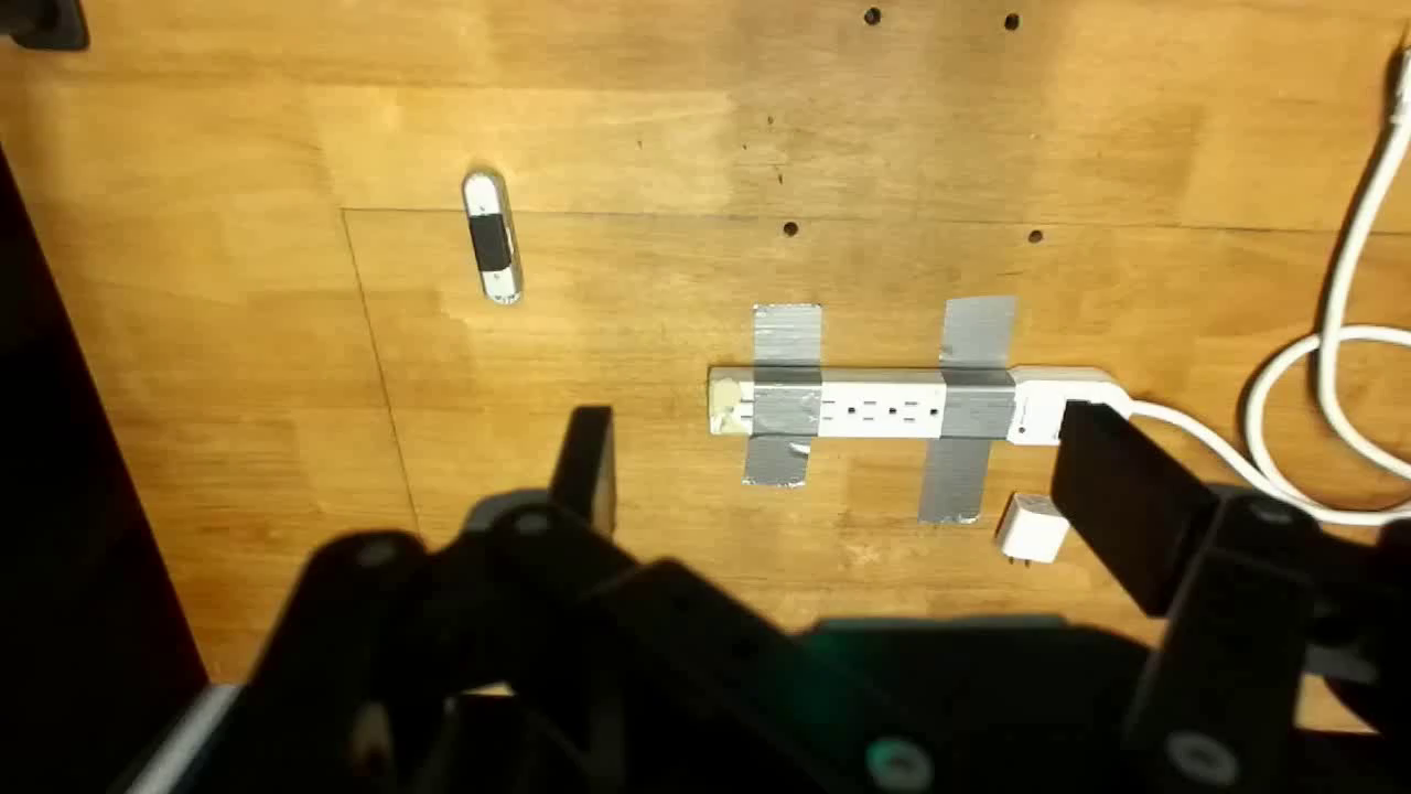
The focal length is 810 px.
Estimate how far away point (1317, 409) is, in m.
0.575
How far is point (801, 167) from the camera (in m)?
0.522
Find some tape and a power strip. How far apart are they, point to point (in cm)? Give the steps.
Tape: pixel (786, 321), depth: about 57.1 cm
Power strip: pixel (884, 404), depth: about 56.7 cm
Difference in the image plane: about 9.0 cm
Depth difference = 57.1 - 56.7 = 0.4 cm
Total distance = sqrt(difference in the image plane^2 + depth difference^2) = sqrt(9.0^2 + 0.4^2) = 9.0 cm
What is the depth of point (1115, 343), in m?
0.562
